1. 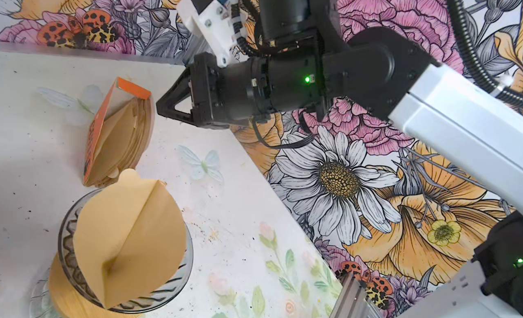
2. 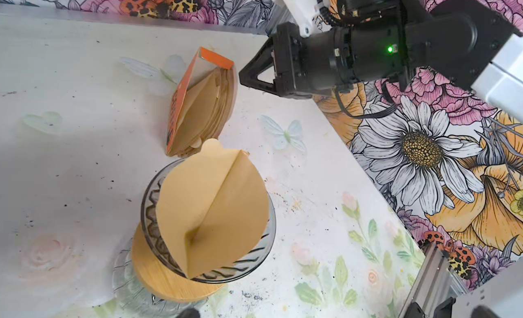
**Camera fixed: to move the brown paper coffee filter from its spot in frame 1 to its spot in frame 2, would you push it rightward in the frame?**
yes

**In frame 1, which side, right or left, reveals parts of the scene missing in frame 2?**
right

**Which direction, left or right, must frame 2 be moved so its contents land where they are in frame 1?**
left

